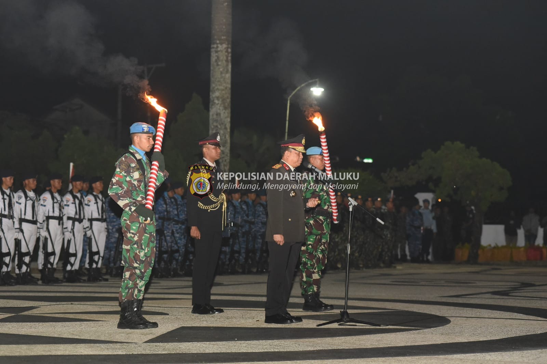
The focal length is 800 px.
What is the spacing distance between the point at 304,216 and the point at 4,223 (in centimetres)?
700

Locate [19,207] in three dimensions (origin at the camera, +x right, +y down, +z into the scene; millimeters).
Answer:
(-4559, 451, 14328)

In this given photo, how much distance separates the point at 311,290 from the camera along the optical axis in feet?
33.4

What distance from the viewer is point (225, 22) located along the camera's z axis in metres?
18.0

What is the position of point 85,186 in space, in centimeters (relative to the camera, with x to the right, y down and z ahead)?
(-374, 10, 1587)

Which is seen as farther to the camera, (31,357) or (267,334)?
(267,334)

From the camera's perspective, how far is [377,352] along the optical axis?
6668 mm

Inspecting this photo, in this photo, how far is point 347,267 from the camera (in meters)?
8.88

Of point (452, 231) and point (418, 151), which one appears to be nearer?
point (452, 231)

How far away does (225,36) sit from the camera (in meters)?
18.0

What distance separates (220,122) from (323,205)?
28.1 feet

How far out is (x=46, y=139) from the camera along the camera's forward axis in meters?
71.3

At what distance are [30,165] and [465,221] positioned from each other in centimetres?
5047

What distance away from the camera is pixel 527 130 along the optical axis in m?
64.5

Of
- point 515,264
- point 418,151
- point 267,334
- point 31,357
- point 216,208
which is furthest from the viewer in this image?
point 418,151

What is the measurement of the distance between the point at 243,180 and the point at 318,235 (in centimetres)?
2548

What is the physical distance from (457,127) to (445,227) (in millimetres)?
41909

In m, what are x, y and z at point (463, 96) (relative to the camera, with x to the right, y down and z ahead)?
(16.38, -7.39, 68.81)

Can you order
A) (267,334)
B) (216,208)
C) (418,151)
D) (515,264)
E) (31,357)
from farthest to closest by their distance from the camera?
(418,151) > (515,264) > (216,208) > (267,334) > (31,357)

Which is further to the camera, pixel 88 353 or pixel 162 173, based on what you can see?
pixel 162 173

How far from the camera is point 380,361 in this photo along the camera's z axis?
624 centimetres

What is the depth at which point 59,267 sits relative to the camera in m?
19.3

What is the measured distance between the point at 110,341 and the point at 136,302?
94 cm
